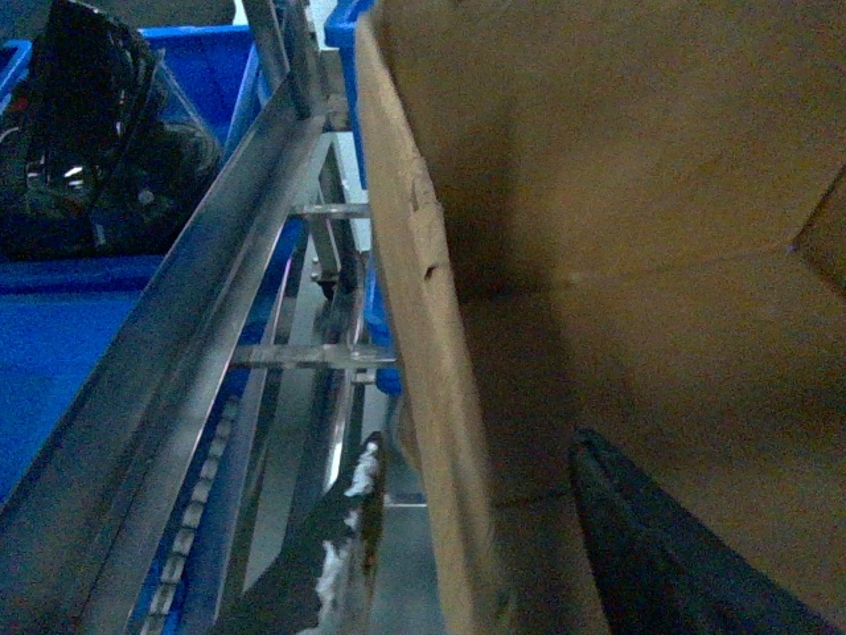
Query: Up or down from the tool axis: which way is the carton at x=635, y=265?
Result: down
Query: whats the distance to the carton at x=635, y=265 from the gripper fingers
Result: ~0.321 metres
